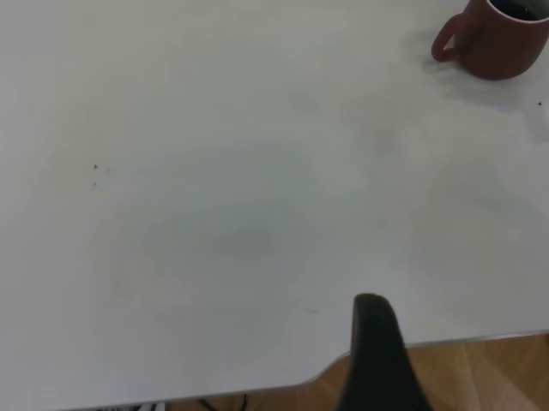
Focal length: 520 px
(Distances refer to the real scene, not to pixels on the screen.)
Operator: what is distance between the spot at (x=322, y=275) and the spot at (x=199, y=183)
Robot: Approximately 15.5 cm.
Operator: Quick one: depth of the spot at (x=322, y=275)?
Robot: Approximately 48.7 cm.
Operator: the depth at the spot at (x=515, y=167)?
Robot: Approximately 54.0 cm.
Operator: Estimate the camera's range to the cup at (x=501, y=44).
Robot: Approximately 53.1 cm.
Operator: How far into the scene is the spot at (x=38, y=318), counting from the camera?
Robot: Approximately 46.8 cm.
